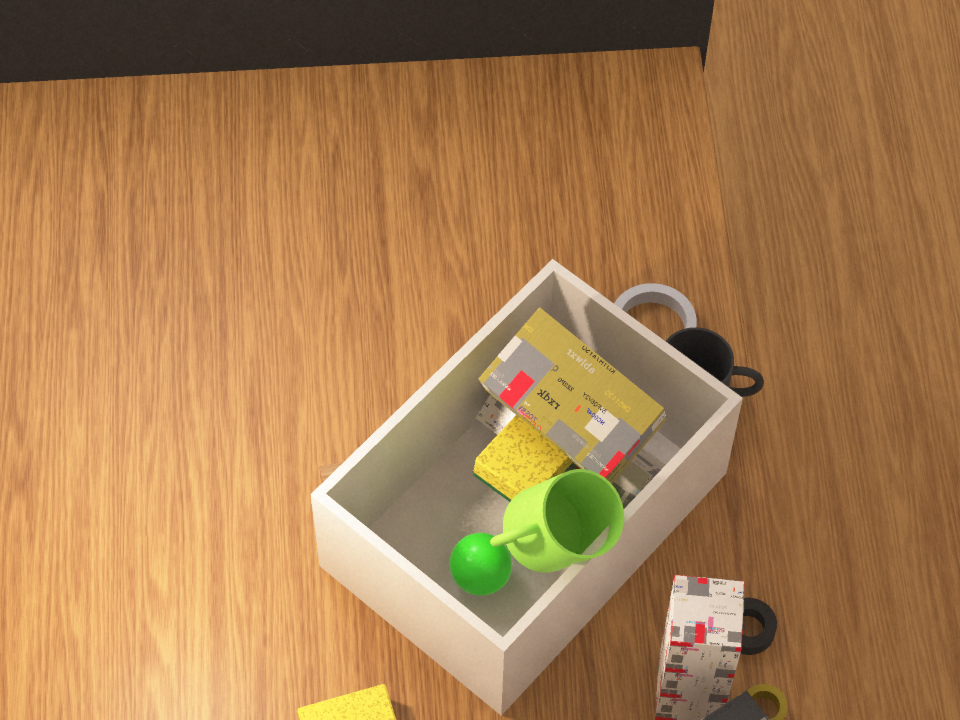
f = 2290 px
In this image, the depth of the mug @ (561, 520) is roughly 237 cm.
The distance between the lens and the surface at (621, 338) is 246 cm.
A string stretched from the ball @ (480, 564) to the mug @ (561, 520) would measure 10 cm.
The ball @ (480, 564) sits 240 cm from the camera.
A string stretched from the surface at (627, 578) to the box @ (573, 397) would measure 23 cm.
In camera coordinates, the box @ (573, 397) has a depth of 236 cm.
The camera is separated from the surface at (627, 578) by 246 cm.
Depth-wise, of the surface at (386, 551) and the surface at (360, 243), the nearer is the surface at (386, 551).
